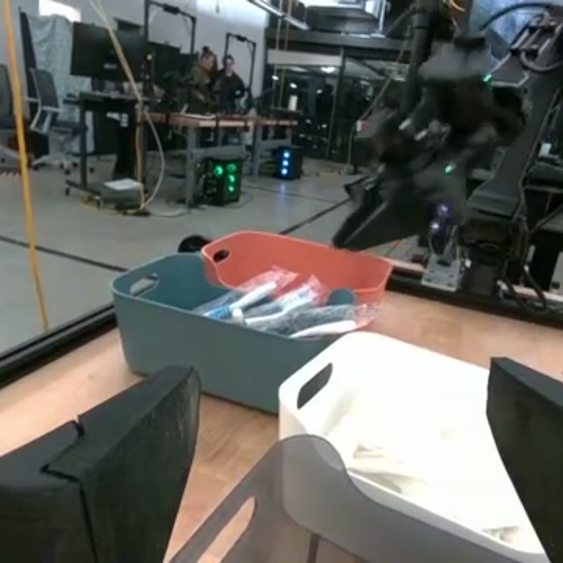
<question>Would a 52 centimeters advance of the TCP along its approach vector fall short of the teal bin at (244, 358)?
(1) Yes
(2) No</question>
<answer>2</answer>
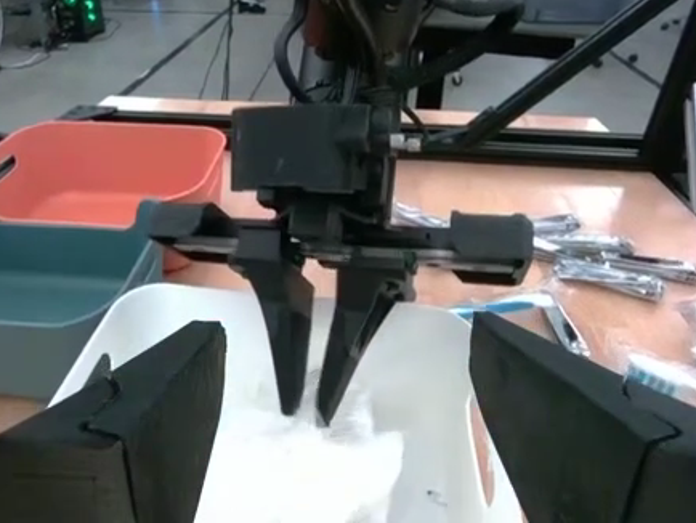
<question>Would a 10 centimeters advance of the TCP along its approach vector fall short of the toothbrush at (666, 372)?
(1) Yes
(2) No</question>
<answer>1</answer>
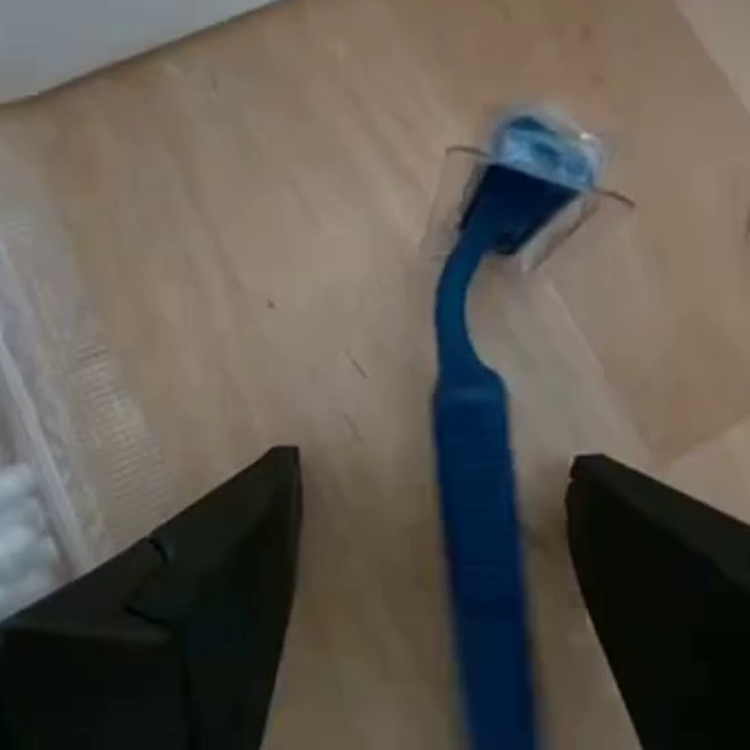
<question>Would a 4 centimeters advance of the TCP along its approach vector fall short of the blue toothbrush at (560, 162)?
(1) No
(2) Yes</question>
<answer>1</answer>
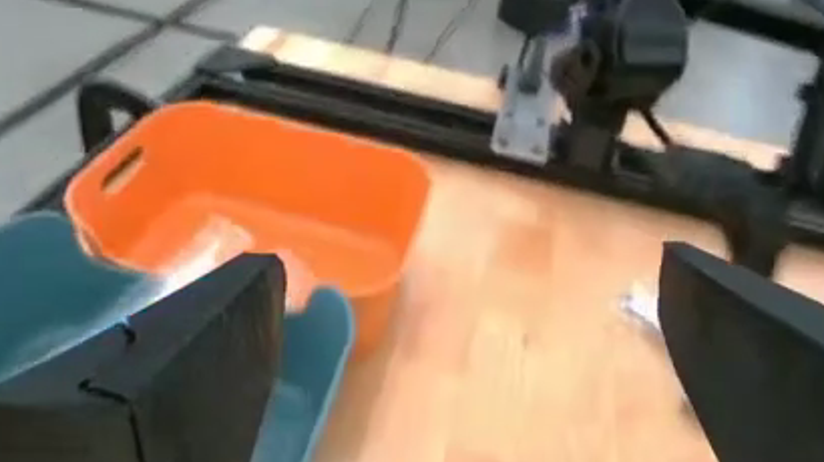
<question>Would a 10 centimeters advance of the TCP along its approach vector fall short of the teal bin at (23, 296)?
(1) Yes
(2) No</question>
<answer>1</answer>
